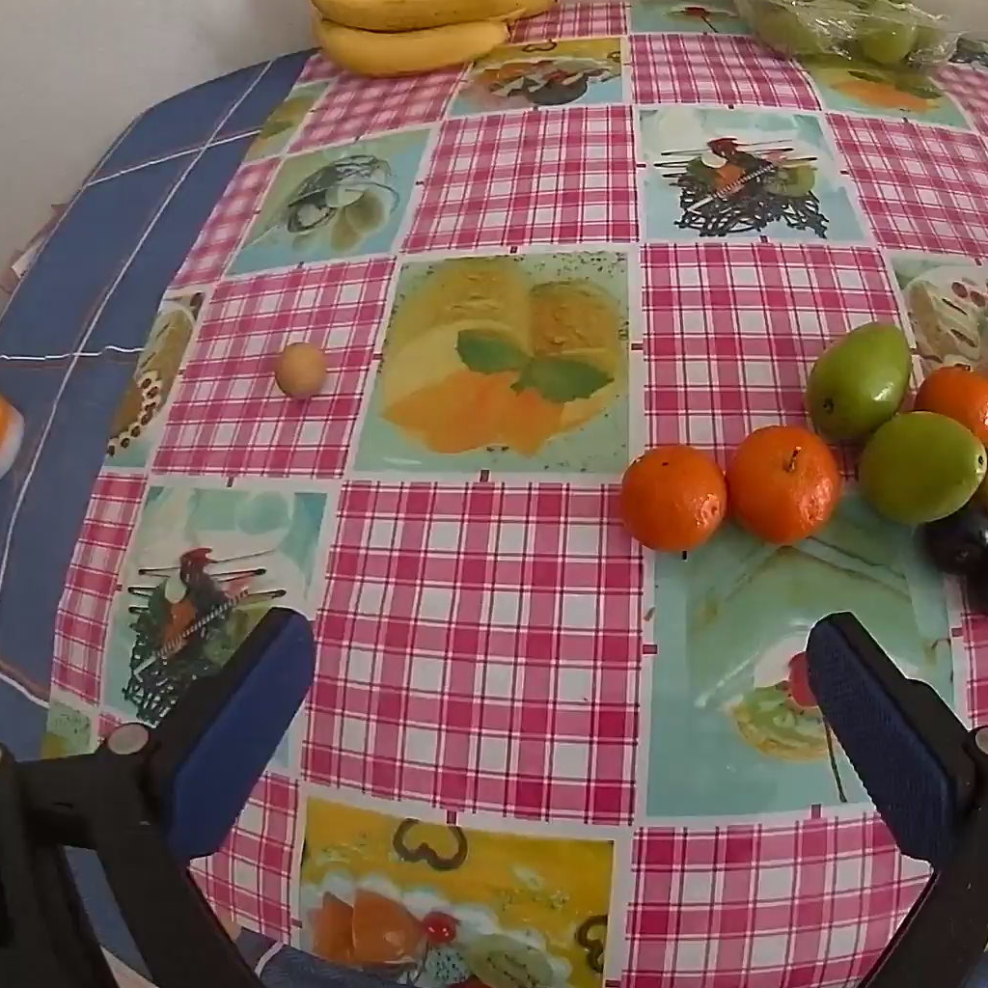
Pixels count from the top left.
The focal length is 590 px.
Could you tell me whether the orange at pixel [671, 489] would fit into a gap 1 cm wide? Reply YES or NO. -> NO
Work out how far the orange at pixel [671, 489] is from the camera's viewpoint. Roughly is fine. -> 19 cm
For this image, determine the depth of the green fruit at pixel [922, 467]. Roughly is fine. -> 17 cm
